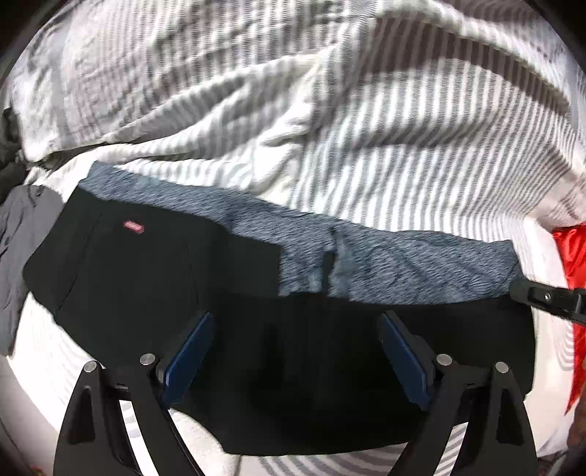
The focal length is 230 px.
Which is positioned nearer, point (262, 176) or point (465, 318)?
point (465, 318)

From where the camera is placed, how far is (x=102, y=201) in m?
0.20

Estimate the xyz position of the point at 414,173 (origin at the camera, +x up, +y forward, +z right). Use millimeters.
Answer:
(83, 202, 131)

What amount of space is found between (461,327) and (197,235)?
251 mm

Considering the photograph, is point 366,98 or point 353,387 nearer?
point 353,387

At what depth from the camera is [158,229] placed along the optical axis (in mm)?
193

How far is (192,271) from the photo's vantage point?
178 mm

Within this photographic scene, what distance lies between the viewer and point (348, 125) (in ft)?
0.67

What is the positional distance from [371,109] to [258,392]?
273 millimetres

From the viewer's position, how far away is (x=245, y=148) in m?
0.23

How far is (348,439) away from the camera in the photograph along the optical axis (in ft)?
0.38

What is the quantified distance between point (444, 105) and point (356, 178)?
0.455 feet

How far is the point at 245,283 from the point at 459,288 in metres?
0.19

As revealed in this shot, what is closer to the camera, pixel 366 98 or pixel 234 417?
pixel 234 417

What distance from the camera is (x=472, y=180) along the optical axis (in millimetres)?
190

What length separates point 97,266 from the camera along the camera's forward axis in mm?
172

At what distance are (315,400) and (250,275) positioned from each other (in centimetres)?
10.9

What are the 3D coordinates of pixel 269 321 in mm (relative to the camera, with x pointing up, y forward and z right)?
(-52, 162, -15)

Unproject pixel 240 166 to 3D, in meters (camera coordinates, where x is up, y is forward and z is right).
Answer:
(0.092, 0.228, -0.052)

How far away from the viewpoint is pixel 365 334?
154 mm

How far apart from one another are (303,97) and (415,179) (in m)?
0.14
